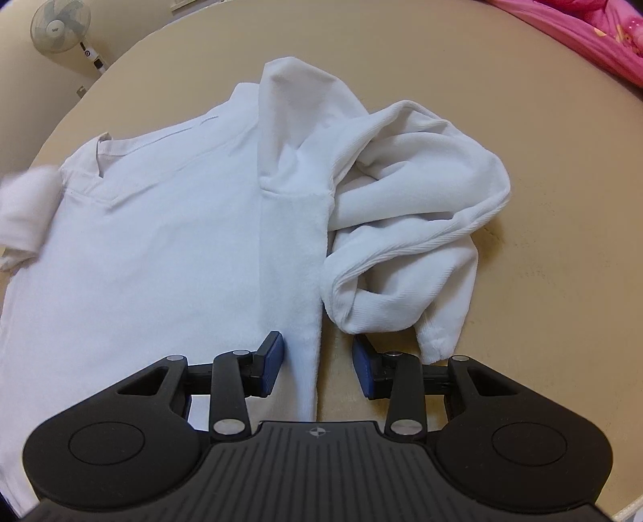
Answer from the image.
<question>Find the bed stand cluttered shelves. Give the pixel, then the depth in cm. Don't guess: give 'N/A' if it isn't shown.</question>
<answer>N/A</answer>
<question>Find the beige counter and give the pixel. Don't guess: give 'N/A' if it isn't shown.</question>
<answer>(542, 261)</answer>
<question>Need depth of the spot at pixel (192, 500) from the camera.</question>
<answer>3.7 cm</answer>
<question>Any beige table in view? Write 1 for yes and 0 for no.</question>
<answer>1</answer>
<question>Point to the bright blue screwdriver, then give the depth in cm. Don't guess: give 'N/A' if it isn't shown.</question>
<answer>N/A</answer>
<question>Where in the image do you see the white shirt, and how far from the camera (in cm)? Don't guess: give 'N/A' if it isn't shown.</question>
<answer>(160, 240), 20.1 cm</answer>
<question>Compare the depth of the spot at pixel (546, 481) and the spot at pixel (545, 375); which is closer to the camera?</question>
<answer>the spot at pixel (546, 481)</answer>
